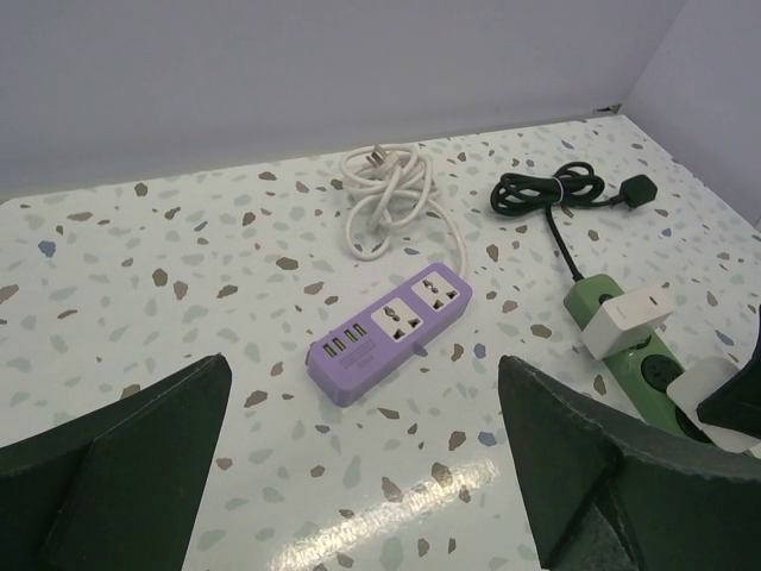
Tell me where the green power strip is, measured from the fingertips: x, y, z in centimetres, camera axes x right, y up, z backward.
(20.1, 1.9, -29.7)
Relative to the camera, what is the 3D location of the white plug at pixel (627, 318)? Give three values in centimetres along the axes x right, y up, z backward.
(18.7, -2.3, -36.1)
